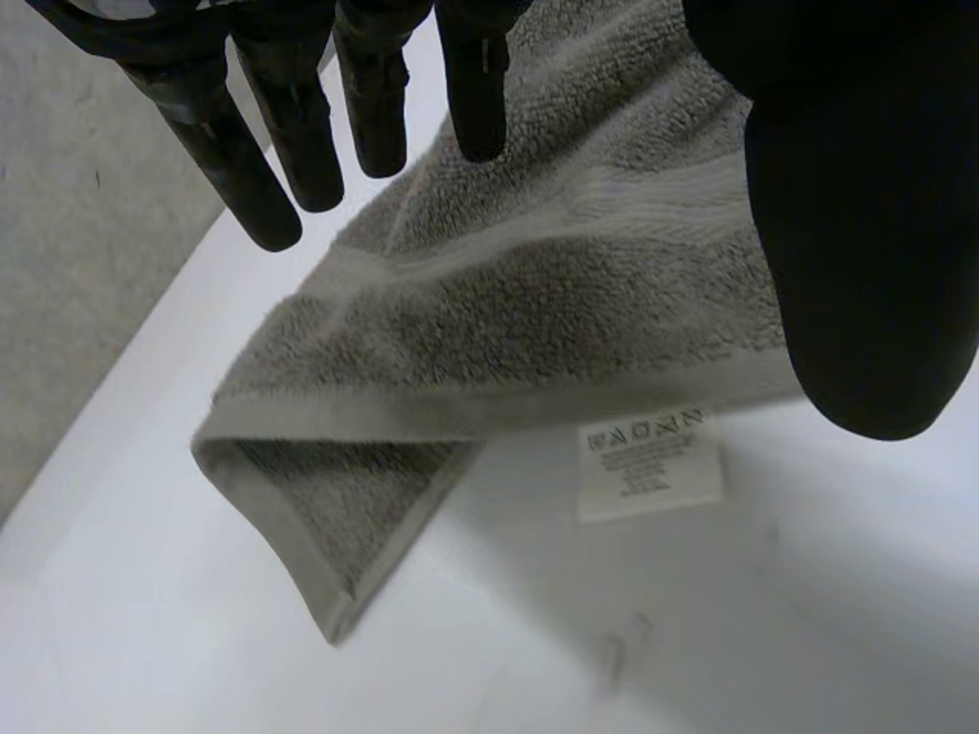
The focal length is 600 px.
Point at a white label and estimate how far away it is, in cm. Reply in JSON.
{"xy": [650, 464], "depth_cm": 18.0}
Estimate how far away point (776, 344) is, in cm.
17.0
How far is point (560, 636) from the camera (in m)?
0.170
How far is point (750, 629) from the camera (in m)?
0.142
